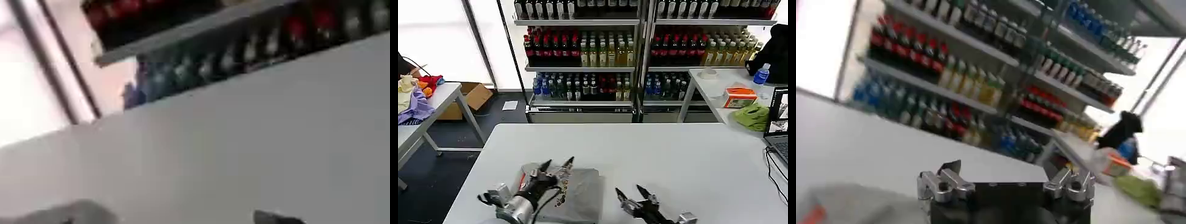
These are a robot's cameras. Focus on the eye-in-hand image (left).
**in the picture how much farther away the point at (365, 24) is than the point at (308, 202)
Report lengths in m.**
0.96 metres

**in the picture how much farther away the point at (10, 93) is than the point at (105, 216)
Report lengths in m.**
2.08 metres

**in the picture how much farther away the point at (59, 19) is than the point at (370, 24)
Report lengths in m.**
0.92 metres

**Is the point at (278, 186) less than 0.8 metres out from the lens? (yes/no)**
yes

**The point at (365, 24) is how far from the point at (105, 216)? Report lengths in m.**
1.07 metres

